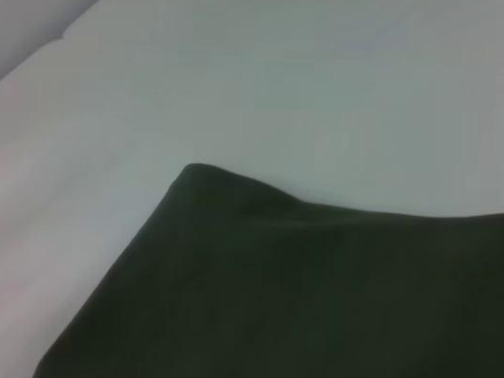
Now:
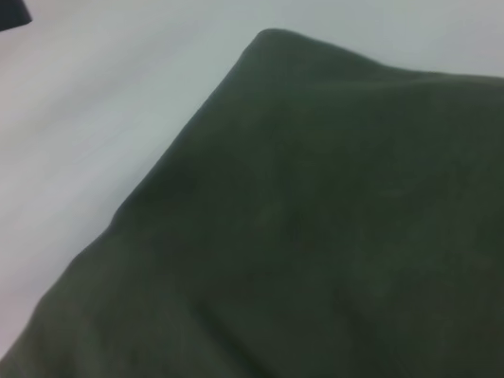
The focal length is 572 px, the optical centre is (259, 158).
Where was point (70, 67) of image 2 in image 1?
[6, 188]
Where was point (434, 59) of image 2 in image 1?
[364, 185]
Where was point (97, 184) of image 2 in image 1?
[27, 321]
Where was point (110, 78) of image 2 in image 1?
[46, 200]
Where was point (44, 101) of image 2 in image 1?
out of view
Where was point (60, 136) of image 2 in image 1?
out of view
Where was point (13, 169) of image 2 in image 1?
out of view
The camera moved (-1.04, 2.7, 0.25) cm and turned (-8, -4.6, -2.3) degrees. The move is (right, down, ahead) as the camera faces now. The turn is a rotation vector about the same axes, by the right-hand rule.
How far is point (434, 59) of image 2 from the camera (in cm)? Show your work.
Same point in image 1: (364, 185)
Lens distortion: small
Without the rotation = (364, 185) rotated by (8, 4.6, 2.3) degrees = (413, 110)
Shift in y = 110 - 59 = 51 px
Pixels from centre = 110 - 158 = -48 px
Depth = (focal length × move down - pixels from centre × move ahead) / shift = (572 × 2.7 - (-48) × 0.25) / 51 = (1544.4 - (-12)) / 51 = 1556.4 / 51 = 30.5 cm
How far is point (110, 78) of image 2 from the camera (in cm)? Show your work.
Same point in image 1: (46, 200)
Lens distortion: small
Without the rotation = (46, 200) rotated by (8, 4.6, 2.3) degrees = (97, 112)
Shift in y = 112 - 78 = 34 px
Pixels from centre = 112 - 158 = -46 px
Depth = (focal length × move down - pixels from centre × move ahead) / shift = (572 × 2.7 - (-46) × 0.25) / 34 = (1544.4 - (-11.5)) / 34 = 1555.9 / 34 = 45.8 cm
